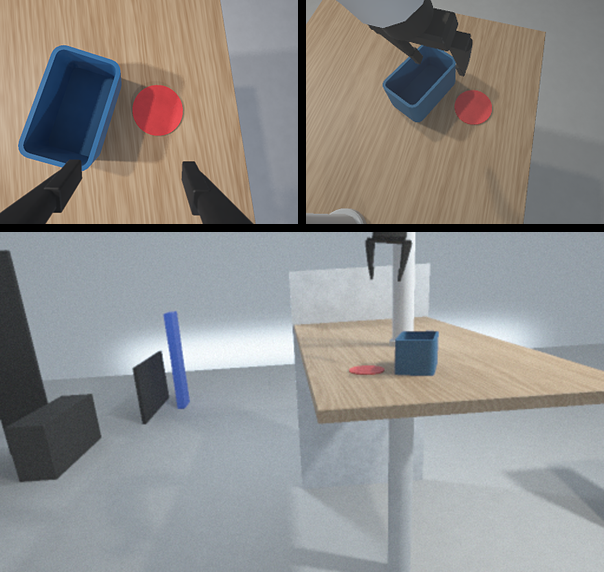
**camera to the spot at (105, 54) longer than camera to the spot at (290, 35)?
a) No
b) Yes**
a

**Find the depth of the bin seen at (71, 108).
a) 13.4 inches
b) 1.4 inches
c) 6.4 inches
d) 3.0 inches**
a

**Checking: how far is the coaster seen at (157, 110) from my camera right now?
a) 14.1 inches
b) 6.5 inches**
a

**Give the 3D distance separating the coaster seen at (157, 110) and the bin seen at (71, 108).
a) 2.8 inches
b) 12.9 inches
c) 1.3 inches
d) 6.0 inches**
d

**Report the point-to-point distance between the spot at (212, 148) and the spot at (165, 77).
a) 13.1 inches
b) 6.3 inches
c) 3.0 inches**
b

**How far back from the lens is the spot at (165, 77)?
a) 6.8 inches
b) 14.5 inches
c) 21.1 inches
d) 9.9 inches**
b

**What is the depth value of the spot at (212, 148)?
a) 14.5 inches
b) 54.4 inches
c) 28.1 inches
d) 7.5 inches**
a

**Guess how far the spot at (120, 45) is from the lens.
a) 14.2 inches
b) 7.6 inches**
a

